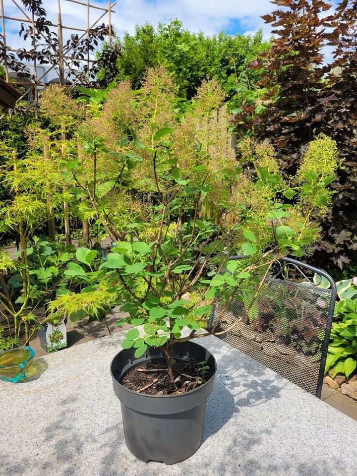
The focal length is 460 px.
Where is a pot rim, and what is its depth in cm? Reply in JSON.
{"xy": [166, 396], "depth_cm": 92.4}
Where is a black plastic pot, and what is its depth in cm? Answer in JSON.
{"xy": [163, 412], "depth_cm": 93.1}
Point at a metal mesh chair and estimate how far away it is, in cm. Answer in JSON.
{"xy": [284, 323], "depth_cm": 135.0}
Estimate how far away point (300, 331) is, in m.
1.305
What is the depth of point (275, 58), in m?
1.692
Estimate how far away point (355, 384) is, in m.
1.387
